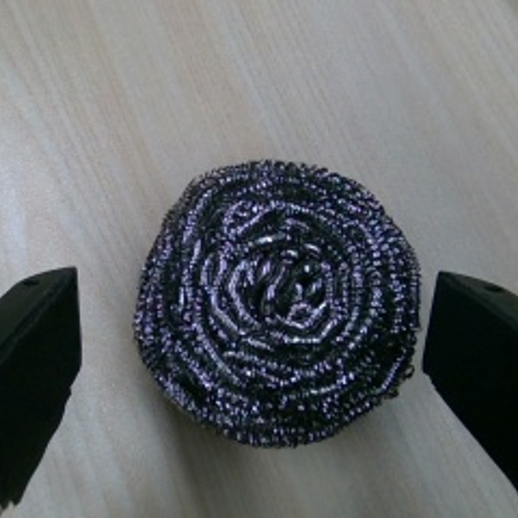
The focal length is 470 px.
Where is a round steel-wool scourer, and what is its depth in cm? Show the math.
Pixel: (279, 314)
Edge pixels: (257, 445), (300, 164)
Size in pixels = √((300 − 257)² + (445 − 164)²) = 284 px
True size ≈ 5.9 cm
Distance = focal length × true size ÷ size in pixels = 470 × 5.9 ÷ 284 = 9.8 cm
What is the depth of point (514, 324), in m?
0.073
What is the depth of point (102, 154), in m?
0.135
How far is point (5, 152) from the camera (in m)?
0.136
